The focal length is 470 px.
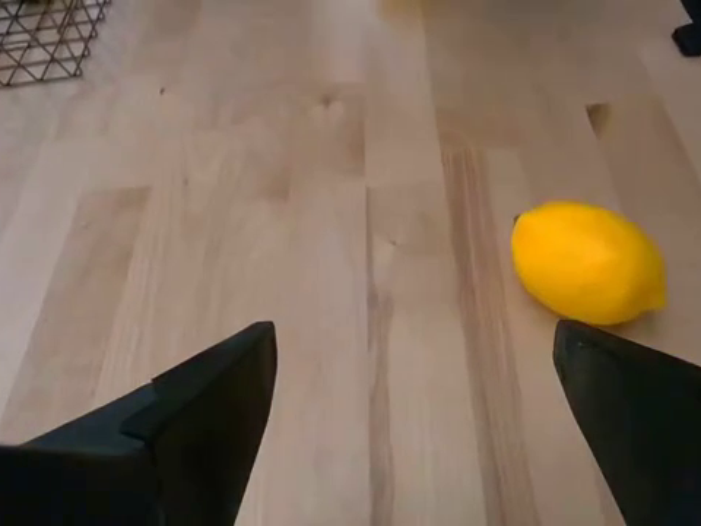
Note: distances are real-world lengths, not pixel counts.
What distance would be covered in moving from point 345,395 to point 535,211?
123 millimetres

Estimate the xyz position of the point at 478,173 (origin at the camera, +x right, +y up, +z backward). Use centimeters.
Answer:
(7.6, 5.3, -28.0)

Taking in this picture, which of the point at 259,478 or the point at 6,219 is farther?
the point at 6,219

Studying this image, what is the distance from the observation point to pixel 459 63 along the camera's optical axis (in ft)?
1.095

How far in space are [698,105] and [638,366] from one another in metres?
0.291

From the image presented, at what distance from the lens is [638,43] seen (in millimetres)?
321

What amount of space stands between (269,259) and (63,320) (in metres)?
0.119

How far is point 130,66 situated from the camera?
386mm

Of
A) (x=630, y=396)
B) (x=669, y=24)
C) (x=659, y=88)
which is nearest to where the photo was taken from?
(x=630, y=396)

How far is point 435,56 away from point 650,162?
16.4 centimetres

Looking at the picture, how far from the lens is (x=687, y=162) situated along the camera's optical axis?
26.3 cm

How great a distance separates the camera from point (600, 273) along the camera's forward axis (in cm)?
19.0

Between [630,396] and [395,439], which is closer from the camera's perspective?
[630,396]

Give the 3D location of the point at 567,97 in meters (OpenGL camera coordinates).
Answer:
(0.142, 0.108, -0.303)

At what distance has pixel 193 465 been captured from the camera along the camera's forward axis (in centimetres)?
7.1

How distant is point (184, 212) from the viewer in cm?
29.6

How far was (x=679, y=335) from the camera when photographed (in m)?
0.213

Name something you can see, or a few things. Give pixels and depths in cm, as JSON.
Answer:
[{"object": "lemon", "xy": [587, 263], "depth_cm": 19.2}]
